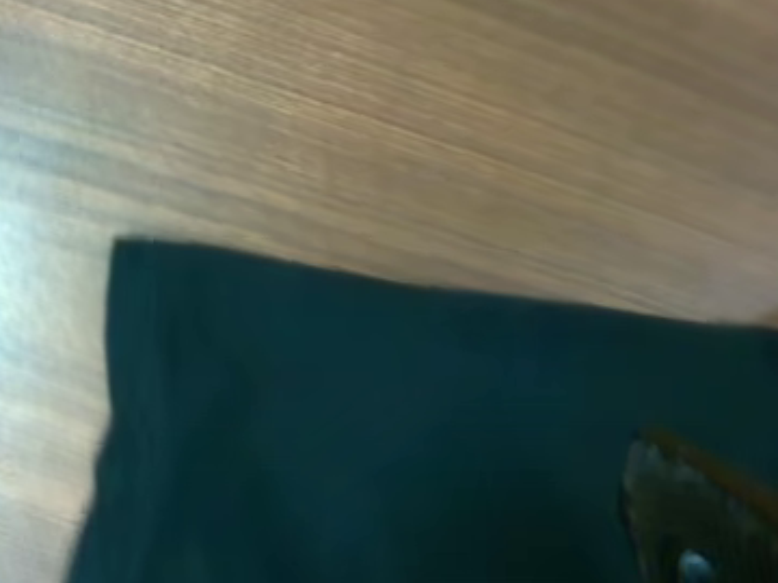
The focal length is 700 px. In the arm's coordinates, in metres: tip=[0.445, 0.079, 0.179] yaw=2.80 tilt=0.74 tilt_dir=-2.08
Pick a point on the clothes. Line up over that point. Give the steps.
Clothes: pixel (508, 450)
Where the gripper would land: (215, 426)
Offset right in the picture: about 0.123 m
Offset up in the picture: about -0.009 m
Picture right, in the arm's axes = (cos(yaw), sin(yaw)) = (cos(2.80), sin(2.80)) = (-0.942, 0.335)
Picture up, in the arm's axes = (-sin(yaw), cos(yaw)) = (-0.335, -0.942)
Move = offset right * picture right + offset up * picture up = 0.123 * (-0.942, 0.335) + (-0.009) * (-0.335, -0.942) = (-0.113, 0.050) m
Target = tip + move = (0.445, 0.079) + (-0.113, 0.050) = (0.332, 0.129) m
Distance to move = sqrt((-0.113)^2 + 0.050^2) = 0.124 m
Lined up before the move (within 0.02 m)? 0.124 >= 0.02, so no
